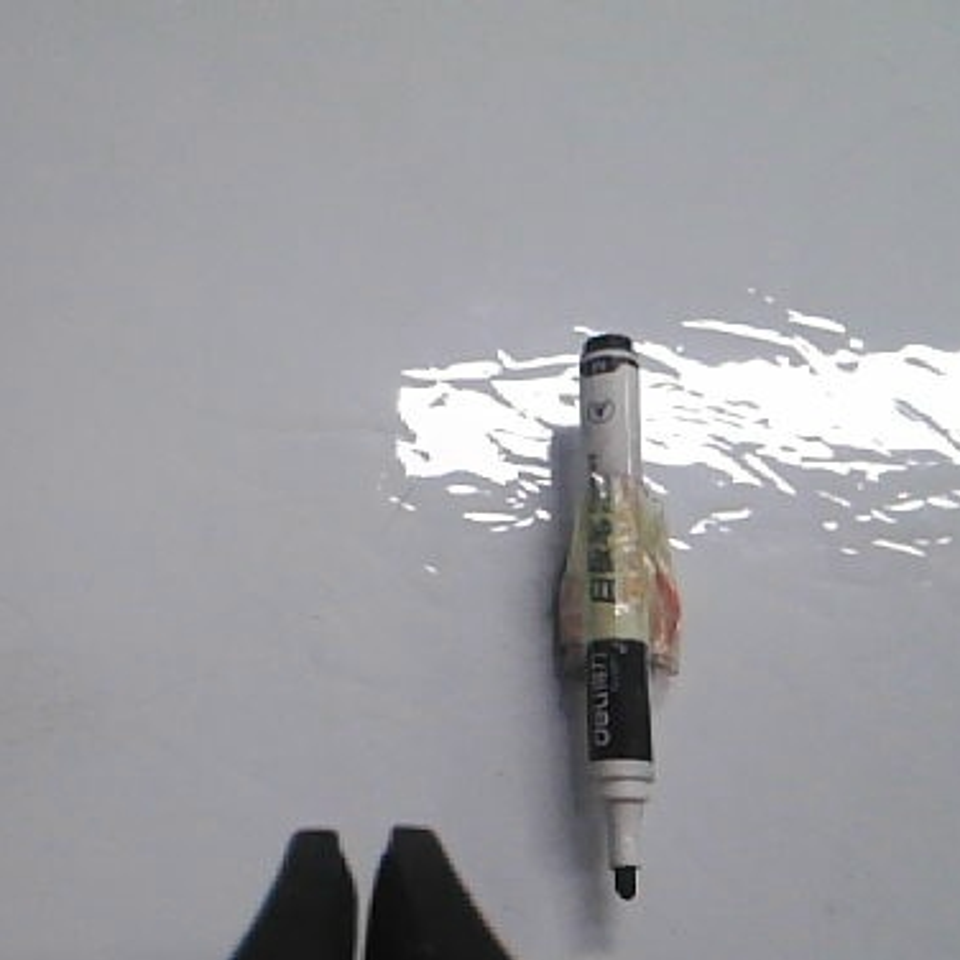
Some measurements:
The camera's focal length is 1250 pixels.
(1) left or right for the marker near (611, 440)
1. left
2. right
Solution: 2
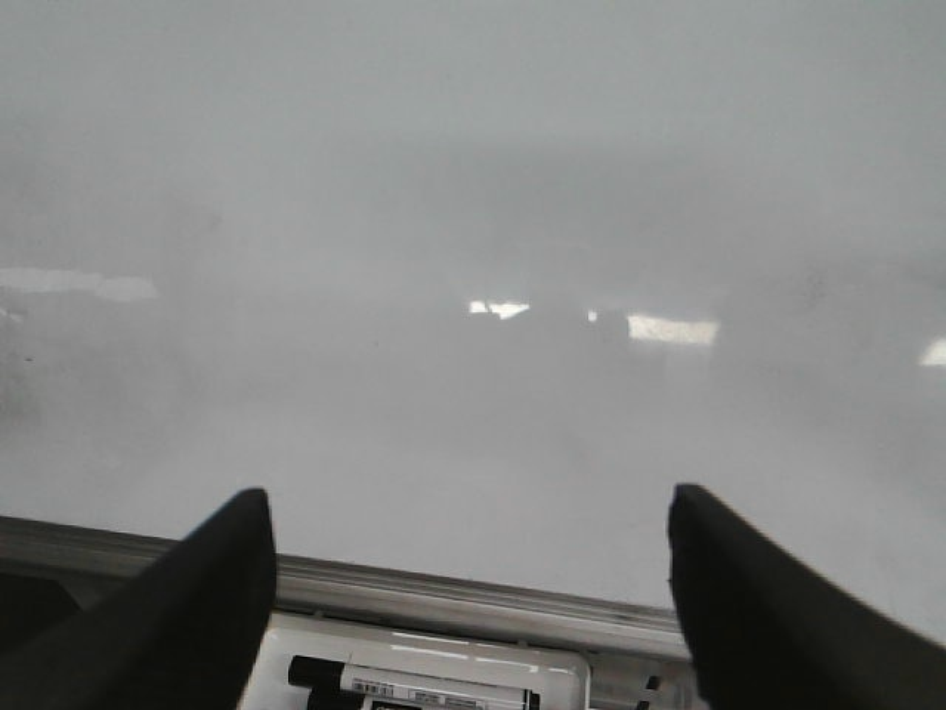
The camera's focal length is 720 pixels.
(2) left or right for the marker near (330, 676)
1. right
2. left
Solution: 2
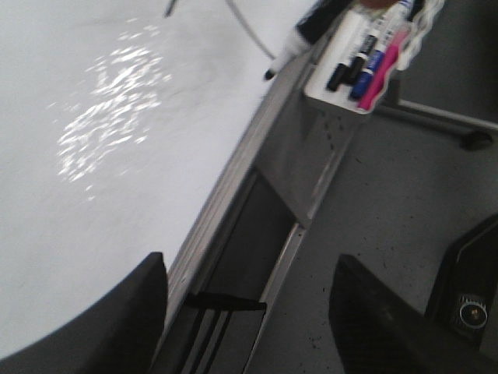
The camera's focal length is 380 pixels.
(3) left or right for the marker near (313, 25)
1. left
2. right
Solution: 2
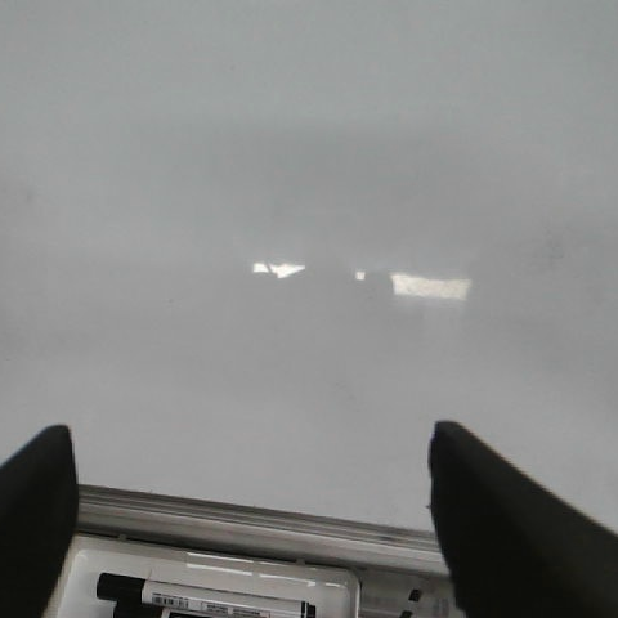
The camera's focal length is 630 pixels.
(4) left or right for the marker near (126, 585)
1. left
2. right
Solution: 1
